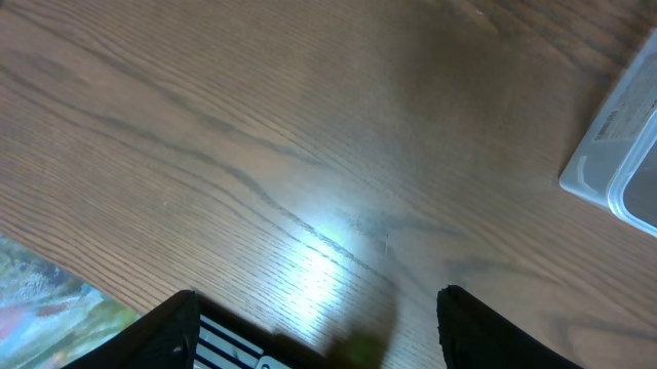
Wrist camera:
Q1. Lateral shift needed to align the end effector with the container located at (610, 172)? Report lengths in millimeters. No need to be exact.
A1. 193 millimetres to the right

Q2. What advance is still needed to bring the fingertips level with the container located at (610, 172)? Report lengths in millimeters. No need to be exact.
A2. 138 millimetres

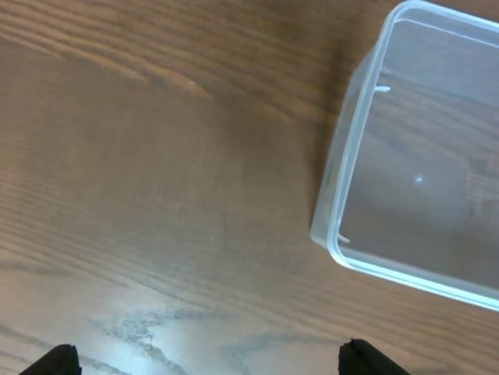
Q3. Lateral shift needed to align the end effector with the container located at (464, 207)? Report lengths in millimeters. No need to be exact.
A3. 221 millimetres to the right

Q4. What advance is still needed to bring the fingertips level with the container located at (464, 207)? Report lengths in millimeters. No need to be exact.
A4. 261 millimetres

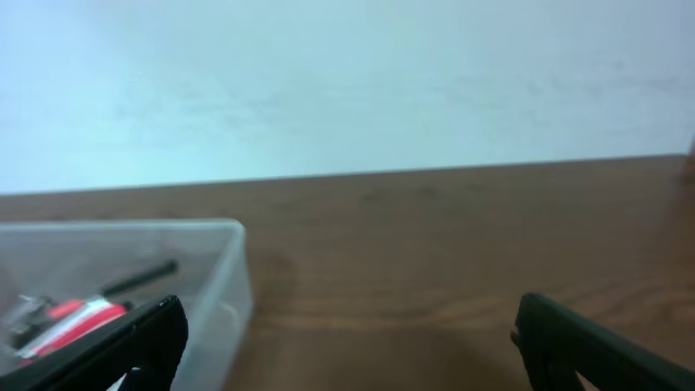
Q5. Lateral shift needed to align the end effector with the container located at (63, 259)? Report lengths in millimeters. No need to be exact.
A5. 323 millimetres to the left

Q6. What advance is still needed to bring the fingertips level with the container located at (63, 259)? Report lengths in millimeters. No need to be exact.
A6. 258 millimetres

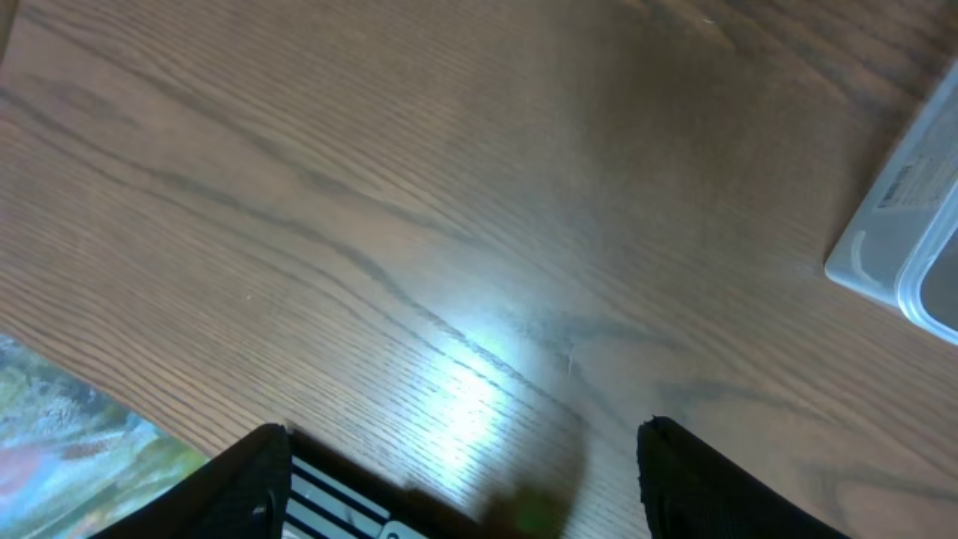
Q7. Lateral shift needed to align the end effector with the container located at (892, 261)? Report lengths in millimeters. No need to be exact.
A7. 198 millimetres to the right

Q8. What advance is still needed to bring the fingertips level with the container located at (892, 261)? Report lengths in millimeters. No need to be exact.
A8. 140 millimetres

